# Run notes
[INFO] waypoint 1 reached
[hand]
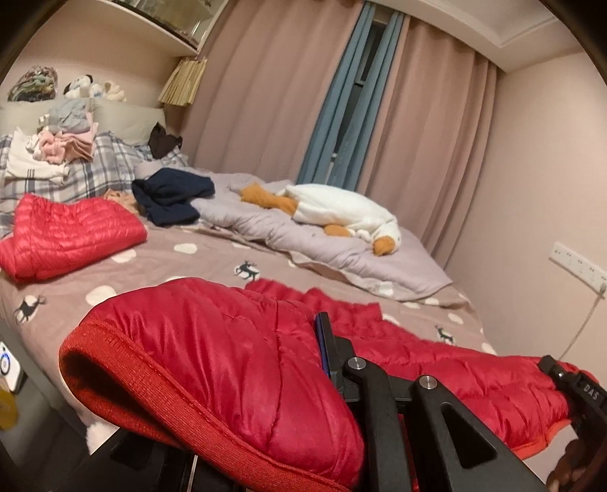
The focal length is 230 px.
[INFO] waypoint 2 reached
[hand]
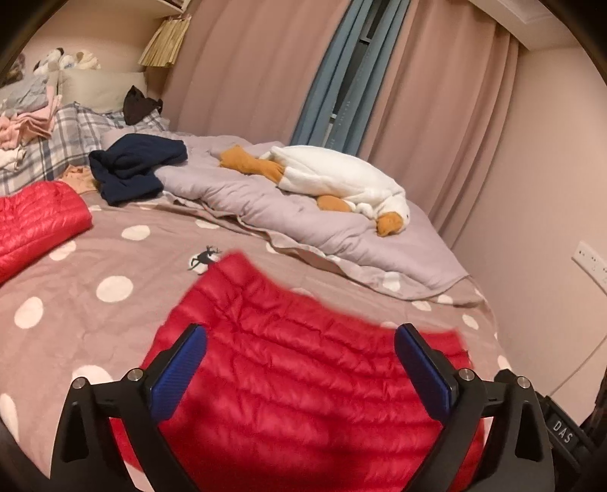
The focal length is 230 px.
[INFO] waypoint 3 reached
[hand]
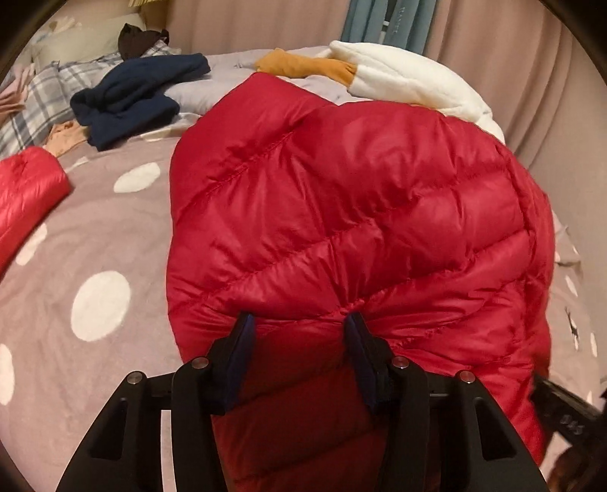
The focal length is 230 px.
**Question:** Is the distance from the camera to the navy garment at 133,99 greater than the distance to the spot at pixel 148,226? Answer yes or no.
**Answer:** yes

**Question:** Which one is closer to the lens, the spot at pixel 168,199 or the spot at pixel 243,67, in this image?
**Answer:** spot at pixel 168,199

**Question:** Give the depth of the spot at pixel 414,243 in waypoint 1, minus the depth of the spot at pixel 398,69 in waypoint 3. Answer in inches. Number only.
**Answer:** 36.8

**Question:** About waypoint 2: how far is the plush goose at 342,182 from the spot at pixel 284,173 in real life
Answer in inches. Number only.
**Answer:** 7.6

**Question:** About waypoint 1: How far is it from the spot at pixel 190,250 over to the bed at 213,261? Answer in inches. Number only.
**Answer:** 3.5

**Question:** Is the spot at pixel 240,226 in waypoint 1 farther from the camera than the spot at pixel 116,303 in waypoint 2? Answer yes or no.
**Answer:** yes

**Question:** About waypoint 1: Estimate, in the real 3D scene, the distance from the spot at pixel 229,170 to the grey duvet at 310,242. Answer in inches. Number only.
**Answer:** 44.9

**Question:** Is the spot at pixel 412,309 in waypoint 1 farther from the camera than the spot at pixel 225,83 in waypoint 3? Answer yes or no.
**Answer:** yes

